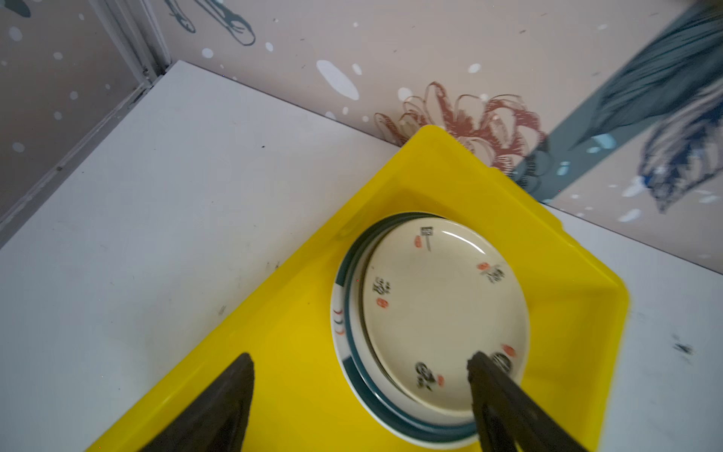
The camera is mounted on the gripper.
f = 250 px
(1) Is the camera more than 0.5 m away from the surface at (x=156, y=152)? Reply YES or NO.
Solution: NO.
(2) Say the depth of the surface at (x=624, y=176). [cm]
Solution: 34.6 cm.
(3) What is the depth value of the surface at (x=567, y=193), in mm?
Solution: 389 mm.
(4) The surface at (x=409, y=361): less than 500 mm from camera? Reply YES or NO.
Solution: YES.
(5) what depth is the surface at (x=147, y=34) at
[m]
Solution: 0.339 m.
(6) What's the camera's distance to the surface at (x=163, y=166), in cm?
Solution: 29.0 cm.
